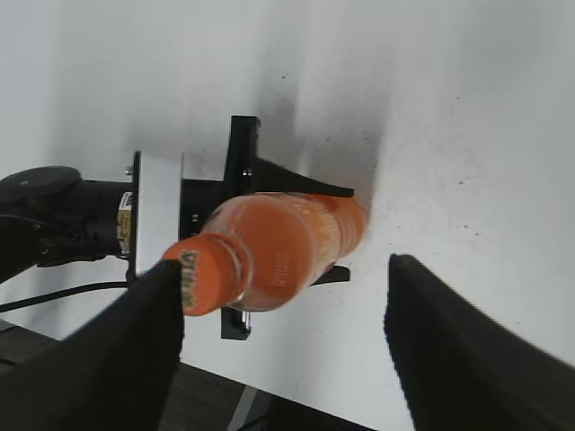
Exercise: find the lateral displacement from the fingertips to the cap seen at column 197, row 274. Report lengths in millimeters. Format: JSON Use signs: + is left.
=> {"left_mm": 32}
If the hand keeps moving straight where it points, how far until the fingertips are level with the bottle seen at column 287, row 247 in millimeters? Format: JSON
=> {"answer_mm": 78}
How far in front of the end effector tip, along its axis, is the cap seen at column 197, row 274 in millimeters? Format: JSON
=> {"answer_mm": 40}
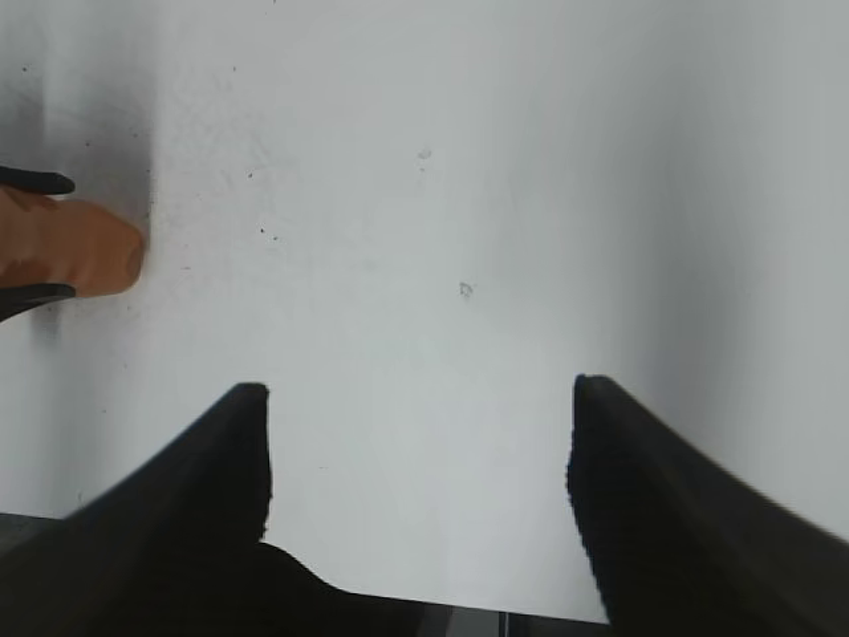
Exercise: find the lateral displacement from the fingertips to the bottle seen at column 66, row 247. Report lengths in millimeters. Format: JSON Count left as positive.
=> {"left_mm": 189}
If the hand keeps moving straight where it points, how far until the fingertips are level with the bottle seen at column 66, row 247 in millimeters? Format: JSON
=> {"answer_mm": 243}
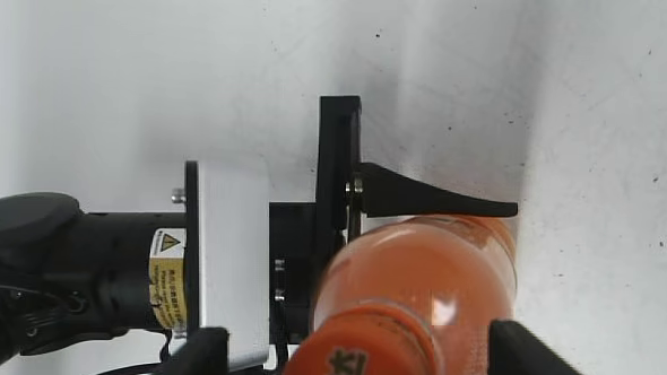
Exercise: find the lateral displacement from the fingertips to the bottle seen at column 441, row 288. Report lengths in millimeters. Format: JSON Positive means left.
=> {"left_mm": -22}
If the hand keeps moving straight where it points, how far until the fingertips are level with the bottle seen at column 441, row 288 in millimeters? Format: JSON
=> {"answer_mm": 27}
